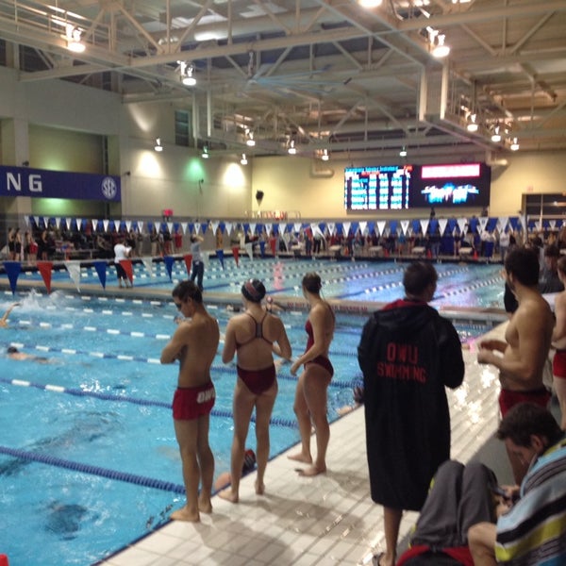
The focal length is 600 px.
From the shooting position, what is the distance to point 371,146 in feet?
81.9

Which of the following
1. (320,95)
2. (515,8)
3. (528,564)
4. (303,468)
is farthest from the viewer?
(320,95)

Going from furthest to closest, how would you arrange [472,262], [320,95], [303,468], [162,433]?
[472,262]
[320,95]
[162,433]
[303,468]

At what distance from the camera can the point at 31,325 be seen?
11.2m

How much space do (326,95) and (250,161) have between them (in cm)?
1275

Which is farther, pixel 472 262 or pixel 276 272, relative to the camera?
pixel 472 262

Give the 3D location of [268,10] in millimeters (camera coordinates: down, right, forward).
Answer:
(-5100, -274, 11227)

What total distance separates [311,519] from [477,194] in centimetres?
2555

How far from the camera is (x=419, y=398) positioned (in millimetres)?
2705

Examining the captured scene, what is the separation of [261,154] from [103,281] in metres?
20.7

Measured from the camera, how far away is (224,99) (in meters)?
23.8

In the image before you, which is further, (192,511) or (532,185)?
(532,185)

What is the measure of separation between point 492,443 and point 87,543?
295cm

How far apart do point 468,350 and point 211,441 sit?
436cm

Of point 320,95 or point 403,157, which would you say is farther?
point 403,157

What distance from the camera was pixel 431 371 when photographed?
8.73 feet

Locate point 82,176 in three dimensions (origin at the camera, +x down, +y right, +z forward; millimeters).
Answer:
(-3977, -7512, 22453)

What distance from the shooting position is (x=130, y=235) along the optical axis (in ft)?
81.1

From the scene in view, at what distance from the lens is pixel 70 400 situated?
6.89 metres

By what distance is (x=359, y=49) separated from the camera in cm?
1609

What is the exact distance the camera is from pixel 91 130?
23.5 metres

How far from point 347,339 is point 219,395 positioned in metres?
3.75

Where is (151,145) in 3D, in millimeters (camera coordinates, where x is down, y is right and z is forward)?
(-6010, -5762, 26234)
